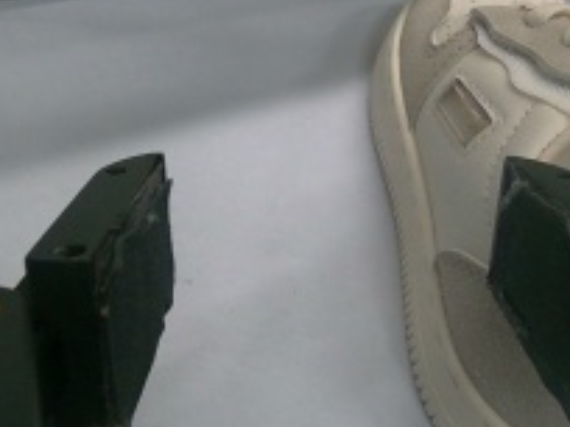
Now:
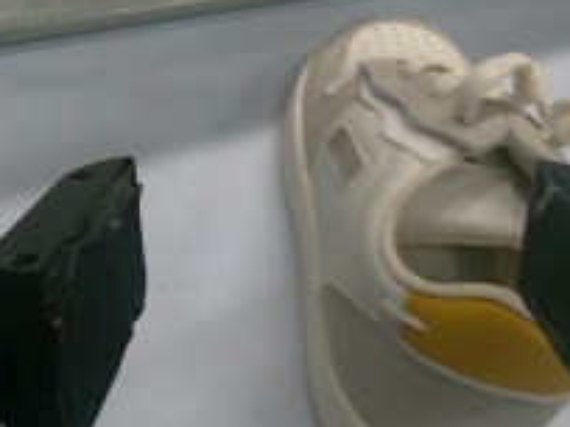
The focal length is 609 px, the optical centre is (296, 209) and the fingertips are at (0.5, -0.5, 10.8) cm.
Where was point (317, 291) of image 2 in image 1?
[428, 261]
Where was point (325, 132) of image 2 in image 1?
[433, 86]
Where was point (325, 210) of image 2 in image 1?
[437, 172]
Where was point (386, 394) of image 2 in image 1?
[522, 377]
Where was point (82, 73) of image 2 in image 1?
[157, 20]
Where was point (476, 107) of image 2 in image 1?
out of view
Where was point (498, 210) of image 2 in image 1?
out of view
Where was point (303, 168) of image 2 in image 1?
[404, 126]
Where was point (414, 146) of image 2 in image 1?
[555, 99]
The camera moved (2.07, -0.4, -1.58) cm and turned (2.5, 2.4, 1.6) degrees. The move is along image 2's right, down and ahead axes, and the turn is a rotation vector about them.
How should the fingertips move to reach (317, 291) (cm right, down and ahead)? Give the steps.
In image 1: (428, 261)
Lens distortion: small
Corrected for the turn = (428, 261) rotated by (-2.5, -2.4, -1.6) degrees = (404, 284)
Disparity in x = 404 − 317 = 87 px
Pixels from centre = 404 − 296 = 108 px
Depth = (focal length × move right − pixels from centre × move ahead) ÷ disparity = (609 × 2.07 − 108 × (-1.58)) ÷ 87 = (1260.63 − (-170.64)) ÷ 87 = 1431.27 ÷ 87 = 16.5 cm
Right of the camera = (x − centre x) × depth ÷ focal length = (317 − 296) × 16.5 ÷ 609 = 0.6 cm
Down from the camera = (y − centre y) × depth ÷ focal length = (291 − 209) × 16.5 ÷ 609 = 2.2 cm
From the fingertips = (right, down, depth) − fingertips = (0.6, 2.2, 16.5) − (0.5, -0.5, 10.8) = (0.1, 2.7, 5.7) cm
Would closing now pinch that exact spot? no
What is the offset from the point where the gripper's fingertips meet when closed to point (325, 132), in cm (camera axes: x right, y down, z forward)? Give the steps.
In image 1: (433, 86)
Lens distortion: small
Corrected for the turn = (433, 86) rotated by (-2.5, -2.4, -1.6) degrees = (402, 111)
Disparity in x = 402 − 325 = 77 px
Pixels from centre = 402 − 296 = 106 px
Depth = (focal length × move right − pixels from centre × move ahead) ÷ disparity = (609 × 2.07 − 106 × (-1.58)) ÷ 77 = (1260.63 − (-167.48)) ÷ 77 = 1428.11 ÷ 77 = 18.5 cm
Right of the camera = (x − centre x) × depth ÷ focal length = (325 − 296) × 18.5 ÷ 609 = 0.9 cm
Down from the camera = (y − centre y) × depth ÷ focal length = (132 − 209) × 18.5 ÷ 609 = -2.3 cm
From the fingertips = (right, down, depth) − fingertips = (0.9, -2.3, 18.5) − (0.5, -0.5, 10.8) = (0.4, -1.8, 7.7) cm
Would closing now pinch that exact spot? no
